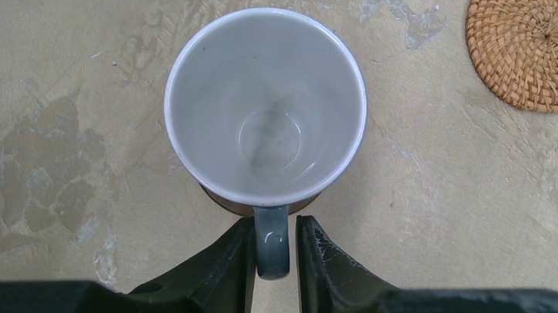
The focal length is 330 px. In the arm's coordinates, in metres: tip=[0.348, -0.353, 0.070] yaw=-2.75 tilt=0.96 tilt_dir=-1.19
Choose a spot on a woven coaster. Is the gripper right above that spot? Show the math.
Woven coaster: pixel (540, 21)
Where the gripper would land: (277, 223)
Error right in the picture ≈ 0.170 m
Error up in the picture ≈ 0.130 m
Picture right, in the arm's axes = (cos(yaw), sin(yaw)) = (cos(-2.75), sin(-2.75)) = (-0.924, -0.382)
Picture up, in the arm's axes = (-sin(yaw), cos(yaw)) = (0.382, -0.924)
Move = error right × picture right + error up × picture up = 0.170 × (-0.924, -0.382) + 0.130 × (0.382, -0.924) = (-0.107, -0.185) m
Goal = tip + move = (0.348, -0.353) + (-0.107, -0.185) = (0.241, -0.538) m
Distance to move = √((-0.107)² + (-0.185)²) = 0.214 m
Lined up (within 0.02 m)? 0.214 ≥ 0.02, so no
